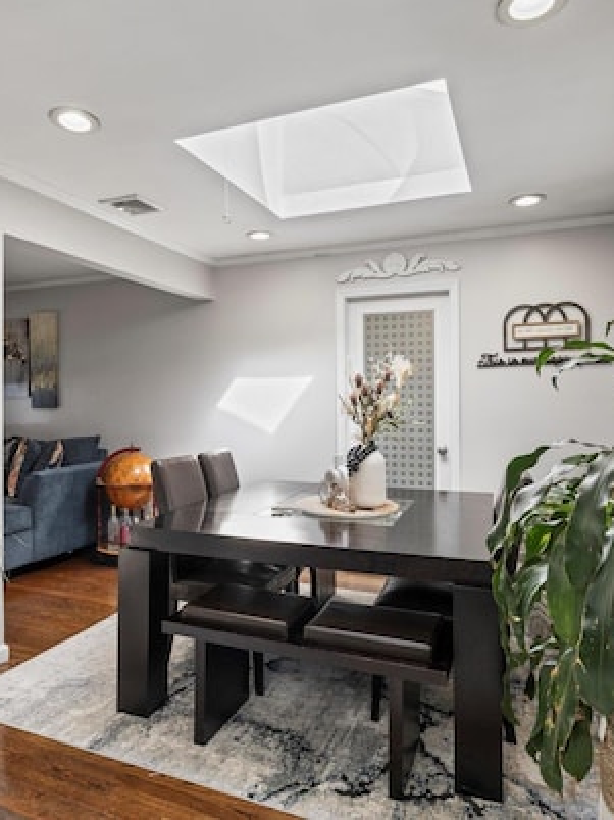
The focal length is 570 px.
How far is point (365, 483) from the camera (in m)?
2.56
